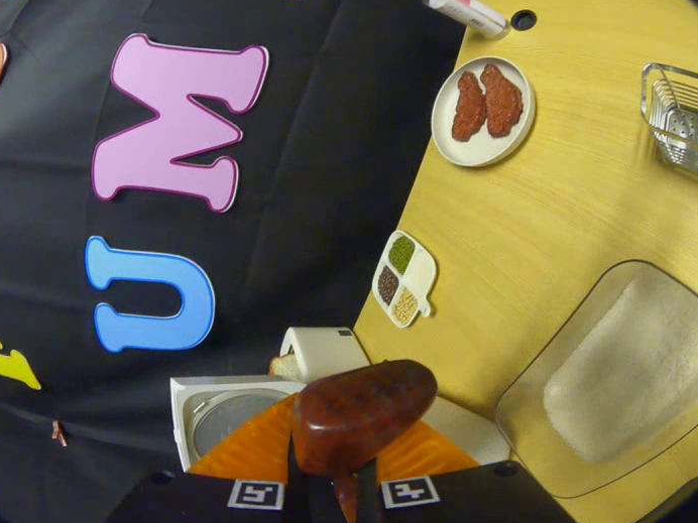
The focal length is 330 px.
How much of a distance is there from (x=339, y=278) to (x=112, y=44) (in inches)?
30.71

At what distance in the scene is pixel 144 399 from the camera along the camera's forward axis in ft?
2.191

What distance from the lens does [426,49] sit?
0.552 metres

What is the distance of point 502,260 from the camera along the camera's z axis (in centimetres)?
39.9

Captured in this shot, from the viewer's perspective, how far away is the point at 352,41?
0.506 meters

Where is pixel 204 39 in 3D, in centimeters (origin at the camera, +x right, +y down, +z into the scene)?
(-25.8, -46.2, 41.5)

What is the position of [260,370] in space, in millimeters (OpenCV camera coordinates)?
(-226, 325, 784)

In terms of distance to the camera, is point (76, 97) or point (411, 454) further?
point (76, 97)

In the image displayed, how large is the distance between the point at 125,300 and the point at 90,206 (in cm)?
25.1

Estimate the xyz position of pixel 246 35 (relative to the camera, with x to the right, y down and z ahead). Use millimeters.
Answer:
(-182, -475, 439)

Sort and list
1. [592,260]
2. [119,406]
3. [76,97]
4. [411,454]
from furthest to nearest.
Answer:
[119,406], [76,97], [592,260], [411,454]

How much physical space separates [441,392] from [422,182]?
412 mm

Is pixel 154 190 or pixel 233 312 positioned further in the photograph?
pixel 233 312

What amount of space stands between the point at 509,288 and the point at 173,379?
0.457m

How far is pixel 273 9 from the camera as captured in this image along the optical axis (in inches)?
16.68

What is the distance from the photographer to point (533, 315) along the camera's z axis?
344 mm

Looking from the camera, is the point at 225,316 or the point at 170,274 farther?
the point at 225,316

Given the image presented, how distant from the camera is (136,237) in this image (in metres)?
0.548

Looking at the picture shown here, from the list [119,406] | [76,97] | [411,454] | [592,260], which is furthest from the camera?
[119,406]

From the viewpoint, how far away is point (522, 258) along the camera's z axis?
1.209 feet

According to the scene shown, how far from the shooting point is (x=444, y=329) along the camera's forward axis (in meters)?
0.484

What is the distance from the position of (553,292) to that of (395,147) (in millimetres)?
476

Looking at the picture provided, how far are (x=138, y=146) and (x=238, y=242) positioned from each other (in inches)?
11.90
